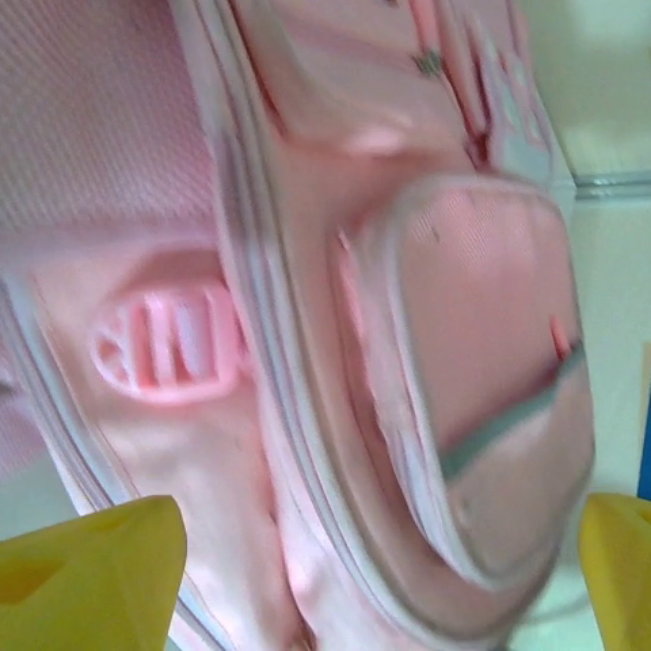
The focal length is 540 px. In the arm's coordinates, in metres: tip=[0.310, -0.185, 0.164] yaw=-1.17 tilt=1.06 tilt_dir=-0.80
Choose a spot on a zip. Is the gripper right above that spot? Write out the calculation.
Zip: at (65, 446)
Spot straight below the gripper: (77, 434)
Error right in the image ≈ -0.001 m
Error up in the image ≈ -0.004 m
Image right, in the arm's axes = (cos(yaw), sin(yaw)) = (cos(-1.17), sin(-1.17)) = (0.390, -0.921)
Image up, in the arm's axes = (-sin(yaw), cos(yaw)) = (0.921, 0.390)
Move = error right × image right + error up × image up = -0.001 × (0.390, -0.921) + (-0.004) × (0.921, 0.390) = (-0.004, -0.001) m
New position = tip + move = (0.310, -0.185) + (-0.004, -0.001) = (0.306, -0.186) m
Distance to move = √((-0.004)² + (-0.001)²) = 0.004 m
Lined up (within 0.02 m)? 0.004 < 0.02, so yes
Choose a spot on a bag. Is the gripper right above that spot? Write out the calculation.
Bag: at (258, 231)
Spot straight below the gripper: (77, 434)
Error right in the image ≈ 0.030 m
Error up in the image ≈ 0.053 m
Image right, in the arm's axes = (cos(yaw), sin(yaw)) = (cos(-1.17), sin(-1.17)) = (0.390, -0.921)
Image up, in the arm's axes = (-sin(yaw), cos(yaw)) = (0.921, 0.390)
Move = error right × image right + error up × image up = 0.030 × (0.390, -0.921) + 0.053 × (0.921, 0.390) = (0.061, -0.007) m
New position = tip + move = (0.310, -0.185) + (0.061, -0.007) = (0.371, -0.192) m
Distance to move = √(0.061² + (-0.007)²) = 0.061 m
Lined up (within 0.02 m)? 0.061 ≥ 0.02, so no
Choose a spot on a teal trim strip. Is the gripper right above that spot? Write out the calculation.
Teal trim strip: at (457, 460)
Spot straight below the gripper: (77, 434)
Error right in the image ≈ 0.083 m
Error up in the image ≈ -0.021 m
Image right, in the arm's axes = (cos(yaw), sin(yaw)) = (cos(-1.17), sin(-1.17)) = (0.390, -0.921)
Image up, in the arm's axes = (-sin(yaw), cos(yaw)) = (0.921, 0.390)
Move = error right × image right + error up × image up = 0.083 × (0.390, -0.921) + (-0.021) × (0.921, 0.390) = (0.013, -0.085) m
New position = tip + move = (0.310, -0.185) + (0.013, -0.085) = (0.323, -0.270) m
Distance to move = √(0.013² + (-0.085)²) = 0.086 m
Lined up (within 0.02 m)? 0.086 ≥ 0.02, so no
